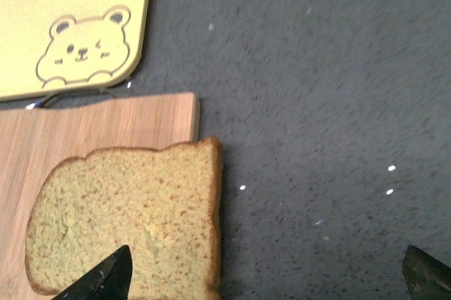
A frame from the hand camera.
<question>Robot, how far are your fingertips from the yellow rectangular bear-printed tray near 46,36?
A. 57.2 inches
B. 7.4 inches
C. 28.9 inches
D. 14.6 inches</question>
<answer>D. 14.6 inches</answer>
<question>Robot, how far are your fingertips from the pale wooden cutting board near 16,144?
A. 2.7 inches
B. 11.2 inches
C. 5.5 inches
D. 22.7 inches</question>
<answer>B. 11.2 inches</answer>
